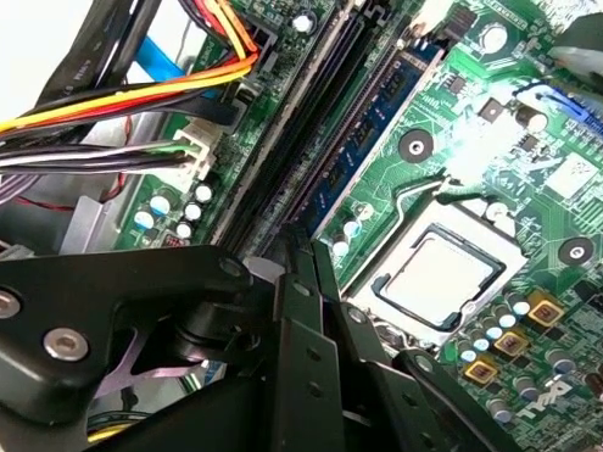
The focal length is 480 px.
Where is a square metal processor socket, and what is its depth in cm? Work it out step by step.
Location: (446, 262)
Edge pixels: (390, 323), (483, 221)
Size in pixels = √((483 - 390)² + (323 - 221)²) = 138 px
Real size ≈ 5.4 cm
Depth = focal length · real size / size in pixels = 480 · 5.4 / 138 = 18.8 cm
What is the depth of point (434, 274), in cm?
18.8
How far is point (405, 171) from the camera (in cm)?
17.3
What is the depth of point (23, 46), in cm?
18.5
